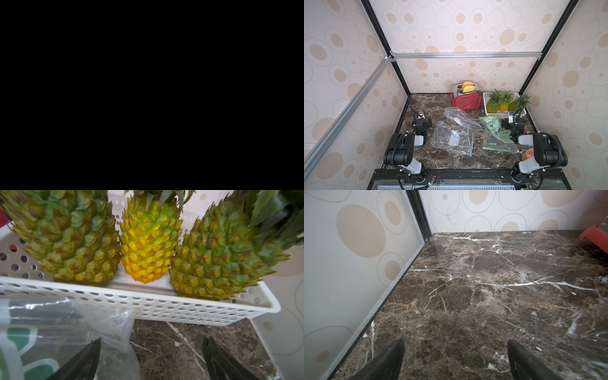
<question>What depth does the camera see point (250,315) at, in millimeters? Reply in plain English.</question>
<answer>Along the camera's viewing axis, point (250,315) is 146mm out.</answer>
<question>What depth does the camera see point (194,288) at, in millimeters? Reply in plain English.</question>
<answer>Along the camera's viewing axis, point (194,288) is 154mm out.</answer>
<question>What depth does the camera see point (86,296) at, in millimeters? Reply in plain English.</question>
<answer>Along the camera's viewing axis, point (86,296) is 123mm out.</answer>
